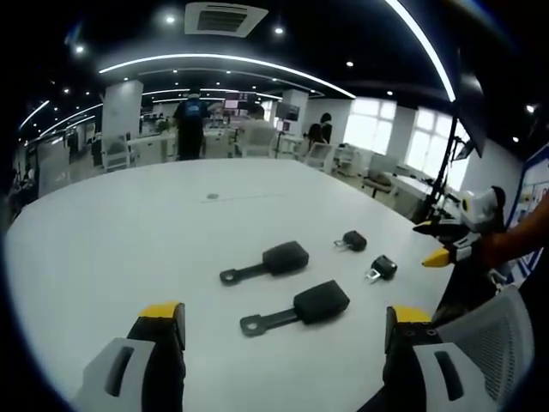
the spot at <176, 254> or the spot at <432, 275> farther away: the spot at <432, 275>
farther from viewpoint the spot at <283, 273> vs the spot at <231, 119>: the spot at <231, 119>
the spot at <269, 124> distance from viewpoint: 2.569 m
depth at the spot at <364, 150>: 4.692 m
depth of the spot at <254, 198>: 0.578 m
